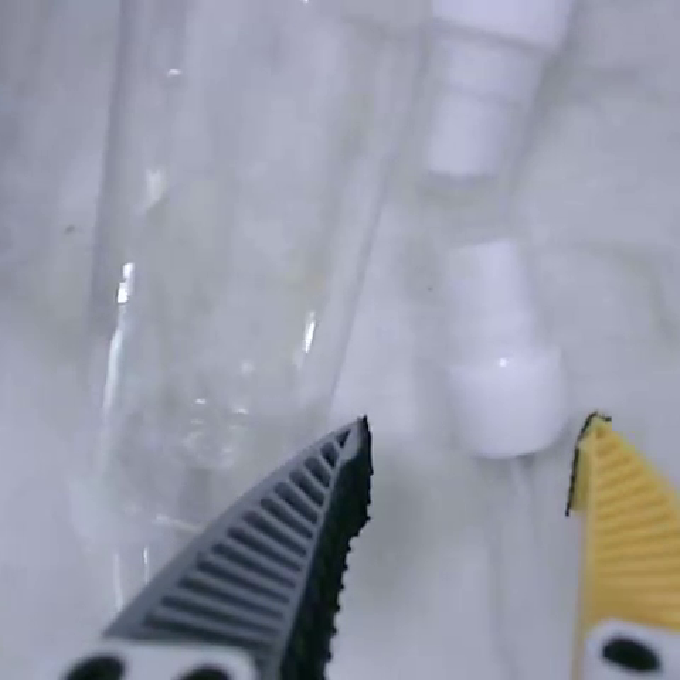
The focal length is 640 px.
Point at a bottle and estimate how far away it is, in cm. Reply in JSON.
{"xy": [257, 112], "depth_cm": 13.8}
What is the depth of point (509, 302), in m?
0.132
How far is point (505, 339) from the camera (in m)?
0.130
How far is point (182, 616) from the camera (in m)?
0.082
